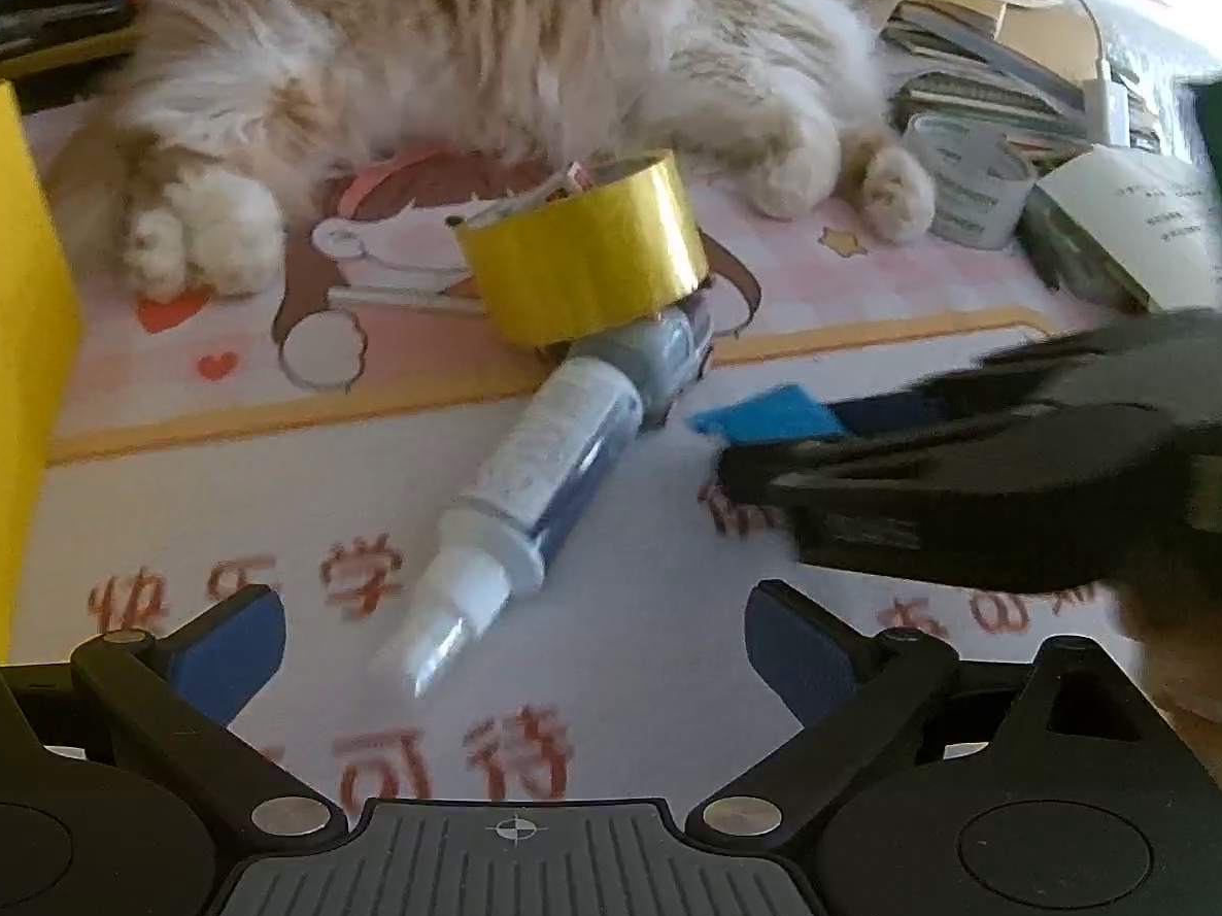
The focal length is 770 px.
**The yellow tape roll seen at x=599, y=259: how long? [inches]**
2.9

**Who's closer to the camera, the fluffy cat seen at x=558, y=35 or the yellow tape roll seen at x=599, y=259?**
yellow tape roll

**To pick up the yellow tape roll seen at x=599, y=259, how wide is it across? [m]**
0.043

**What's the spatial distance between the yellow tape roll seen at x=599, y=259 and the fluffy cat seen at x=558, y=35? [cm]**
18.9

